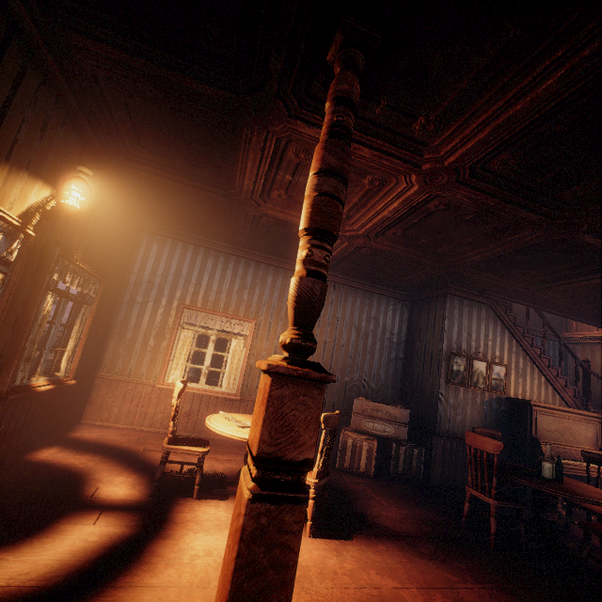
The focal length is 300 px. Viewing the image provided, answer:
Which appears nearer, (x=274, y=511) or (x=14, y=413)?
(x=274, y=511)

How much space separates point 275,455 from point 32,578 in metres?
2.07

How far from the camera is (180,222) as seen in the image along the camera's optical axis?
5891 millimetres

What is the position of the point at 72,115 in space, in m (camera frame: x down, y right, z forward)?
(-1.94, -2.38, 3.14)

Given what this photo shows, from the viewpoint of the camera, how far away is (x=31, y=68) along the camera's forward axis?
2.50 metres

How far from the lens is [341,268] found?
675cm

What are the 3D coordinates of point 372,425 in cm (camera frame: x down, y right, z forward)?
(244, 141, 590)

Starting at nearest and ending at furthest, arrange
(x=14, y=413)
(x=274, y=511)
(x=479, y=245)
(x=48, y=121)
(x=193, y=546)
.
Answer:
1. (x=274, y=511)
2. (x=193, y=546)
3. (x=48, y=121)
4. (x=14, y=413)
5. (x=479, y=245)

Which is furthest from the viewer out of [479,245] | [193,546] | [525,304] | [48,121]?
[525,304]

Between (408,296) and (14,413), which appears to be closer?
(14,413)

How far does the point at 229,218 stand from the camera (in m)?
5.32

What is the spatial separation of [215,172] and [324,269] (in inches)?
120

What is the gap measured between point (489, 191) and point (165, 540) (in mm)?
4752

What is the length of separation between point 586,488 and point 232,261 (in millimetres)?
6744

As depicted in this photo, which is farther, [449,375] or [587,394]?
[587,394]

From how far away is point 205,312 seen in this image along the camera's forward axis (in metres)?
6.21

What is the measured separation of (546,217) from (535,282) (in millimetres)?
2431

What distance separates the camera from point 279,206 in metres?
4.58

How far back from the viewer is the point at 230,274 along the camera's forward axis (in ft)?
21.5

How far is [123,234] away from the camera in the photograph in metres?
5.34

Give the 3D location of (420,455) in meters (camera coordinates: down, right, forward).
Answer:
(2.96, 2.29, 5.75)

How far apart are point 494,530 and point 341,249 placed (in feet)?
14.9

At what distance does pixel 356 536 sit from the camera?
3.27 meters
